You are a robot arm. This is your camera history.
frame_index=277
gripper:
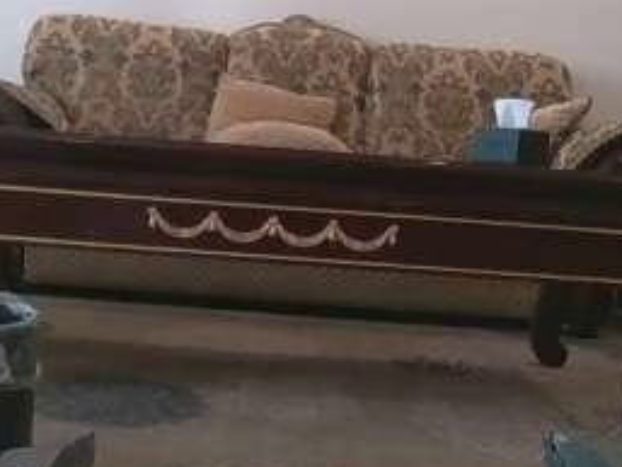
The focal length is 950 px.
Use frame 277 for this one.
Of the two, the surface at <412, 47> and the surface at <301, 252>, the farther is the surface at <412, 47>.
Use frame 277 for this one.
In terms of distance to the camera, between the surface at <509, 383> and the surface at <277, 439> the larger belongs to the surface at <509, 383>.
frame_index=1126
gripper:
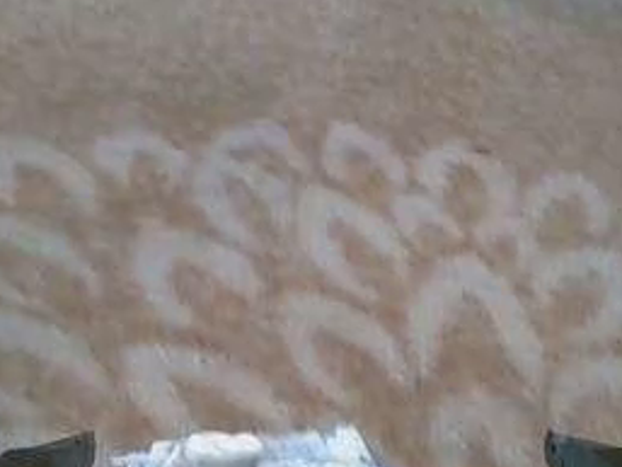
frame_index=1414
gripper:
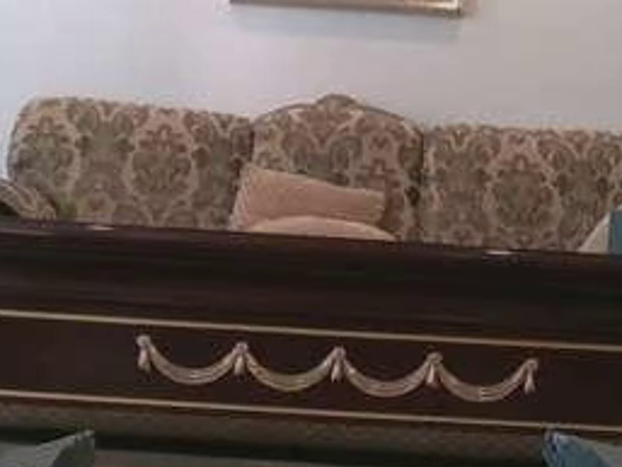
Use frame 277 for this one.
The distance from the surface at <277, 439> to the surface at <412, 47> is 2.25 meters.
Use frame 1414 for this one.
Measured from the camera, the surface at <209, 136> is 2.97 meters away.
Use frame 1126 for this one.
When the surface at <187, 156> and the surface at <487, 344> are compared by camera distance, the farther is the surface at <187, 156>.
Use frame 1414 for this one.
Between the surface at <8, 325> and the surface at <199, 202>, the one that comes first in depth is the surface at <8, 325>.
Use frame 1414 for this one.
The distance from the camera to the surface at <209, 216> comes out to 2.84 meters.
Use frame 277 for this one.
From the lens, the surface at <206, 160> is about 1.69 meters away.
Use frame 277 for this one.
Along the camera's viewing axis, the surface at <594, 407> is 2.08 meters out.
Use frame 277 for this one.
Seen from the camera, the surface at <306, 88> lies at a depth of 3.56 meters.
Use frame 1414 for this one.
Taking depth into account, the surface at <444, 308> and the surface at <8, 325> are 0.50 meters apart.
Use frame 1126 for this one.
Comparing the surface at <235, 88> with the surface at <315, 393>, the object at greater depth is the surface at <235, 88>.
